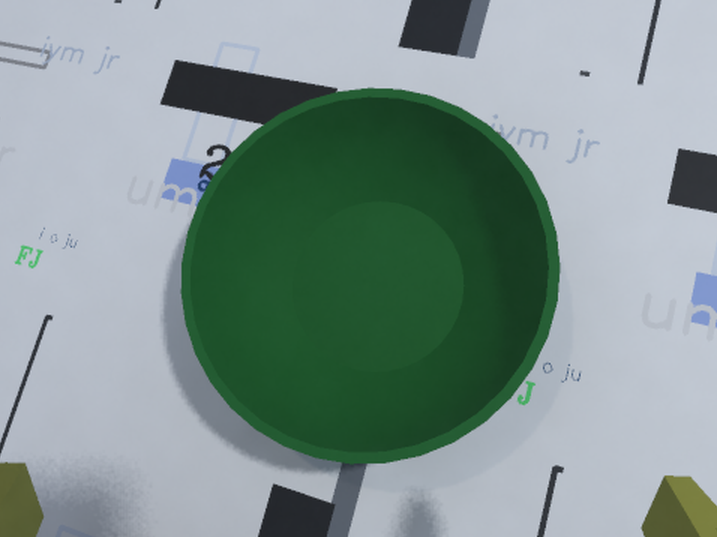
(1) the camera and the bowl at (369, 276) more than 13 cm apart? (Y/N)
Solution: Y.
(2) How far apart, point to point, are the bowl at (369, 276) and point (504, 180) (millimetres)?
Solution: 55 mm.
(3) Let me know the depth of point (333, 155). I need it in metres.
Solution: 0.215 m.
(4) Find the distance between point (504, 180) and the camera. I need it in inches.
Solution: 7.6 in.
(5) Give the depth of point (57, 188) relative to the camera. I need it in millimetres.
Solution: 252 mm.
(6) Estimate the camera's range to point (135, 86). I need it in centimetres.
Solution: 25.5 cm.
